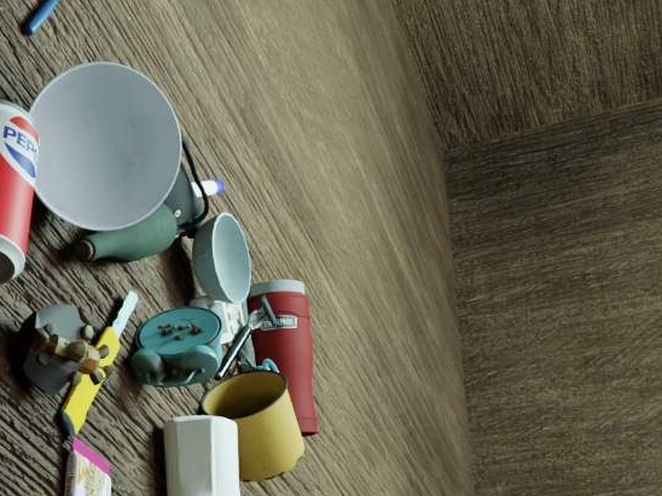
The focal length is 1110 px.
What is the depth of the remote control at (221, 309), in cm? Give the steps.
Opposite edges: (195, 297), (231, 342)
True size across the line of sight: about 6.9 cm
Size in the image = sqrt((231 - 195)^2 + (342 - 297)^2) = 58 px
Distance from the camera = focal length * true size / size in the image = 1110 * 6.9 / 58 = 132.1 cm
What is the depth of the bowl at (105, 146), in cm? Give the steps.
Opposite edges: (103, 61), (103, 231)
True size across the line of sight: about 15.2 cm
Size in the image = 231 - 61 = 170 px
Distance from the camera = focal length * true size / size in the image = 1110 * 15.2 / 170 = 99.2 cm
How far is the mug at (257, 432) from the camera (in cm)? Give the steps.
Opposite edges: (237, 374), (271, 478)
True size across the line of sight: about 12.7 cm
Size in the image = sqrt((271 - 237)^2 + (478 - 374)^2) = 109 px
Distance from the camera = focal length * true size / size in the image = 1110 * 12.7 / 109 = 129.3 cm
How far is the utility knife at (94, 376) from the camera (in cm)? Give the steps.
Opposite edges: (137, 294), (61, 429)
True size across the line of sight: about 14.4 cm
Size in the image = sqrt((137 - 61)^2 + (429 - 294)^2) = 155 px
Distance from the camera = focal length * true size / size in the image = 1110 * 14.4 / 155 = 103.1 cm
